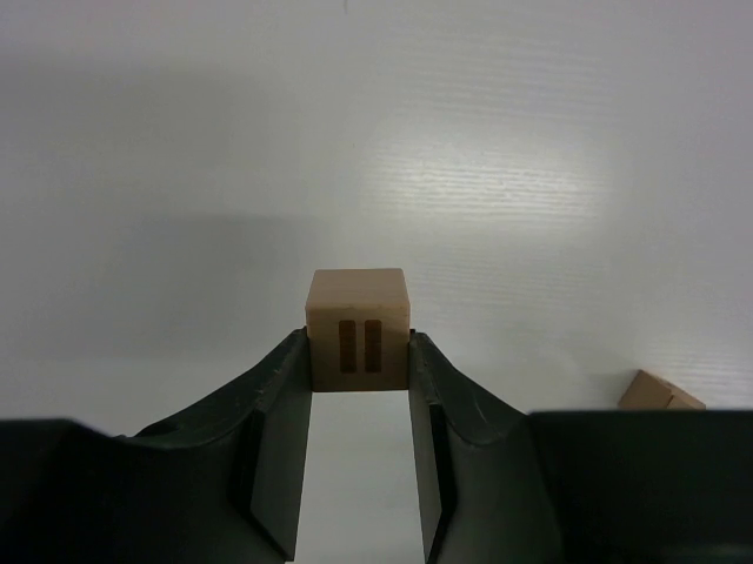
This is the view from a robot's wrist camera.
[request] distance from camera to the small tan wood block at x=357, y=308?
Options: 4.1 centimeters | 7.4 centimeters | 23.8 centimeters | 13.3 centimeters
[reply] 13.3 centimeters
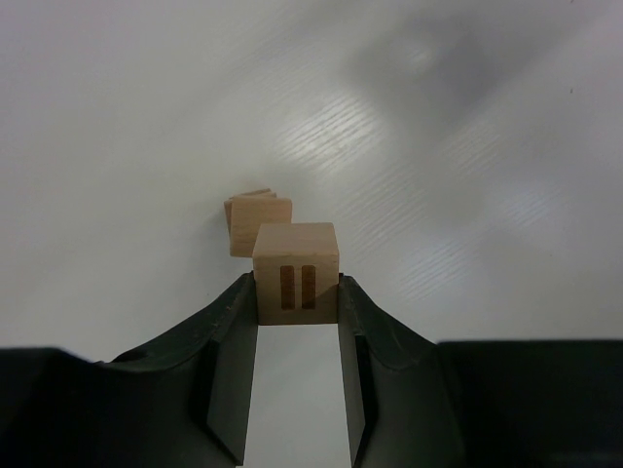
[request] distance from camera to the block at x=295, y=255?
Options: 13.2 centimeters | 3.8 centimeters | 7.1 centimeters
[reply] 13.2 centimeters
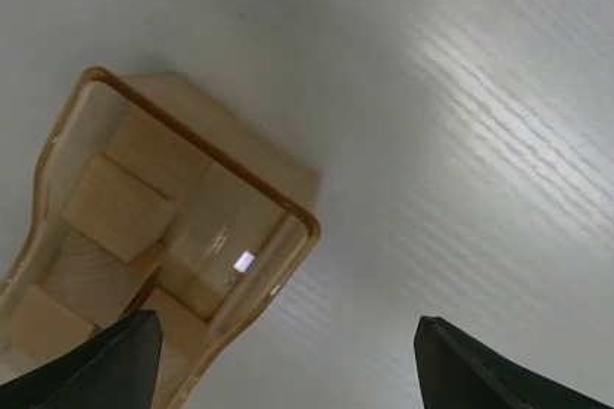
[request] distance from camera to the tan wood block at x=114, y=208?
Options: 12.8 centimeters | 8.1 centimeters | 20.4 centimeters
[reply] 20.4 centimeters
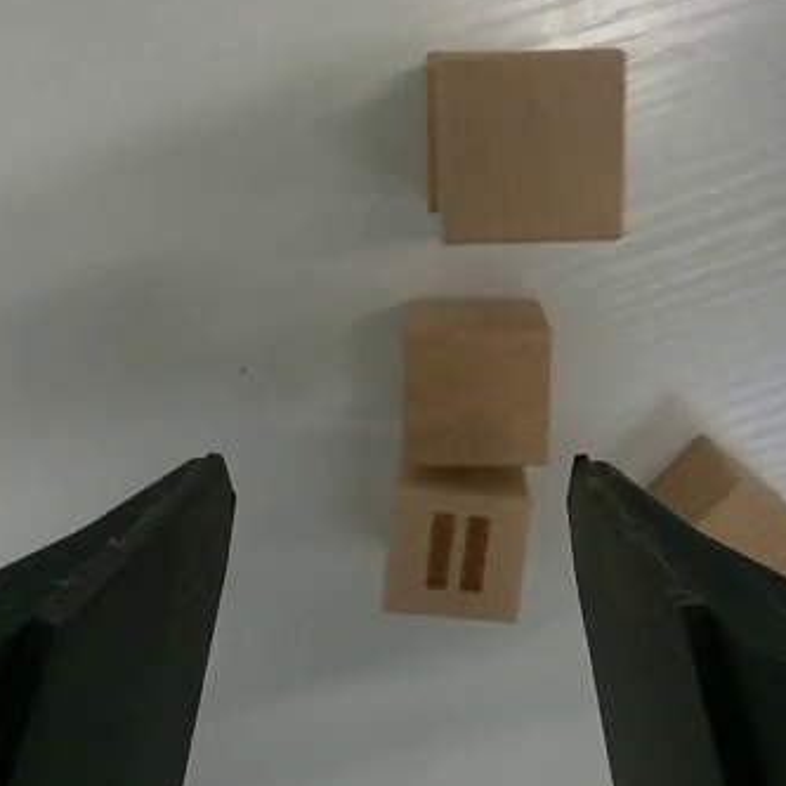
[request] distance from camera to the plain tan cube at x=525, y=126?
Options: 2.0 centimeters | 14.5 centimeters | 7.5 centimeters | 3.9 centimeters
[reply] 14.5 centimeters
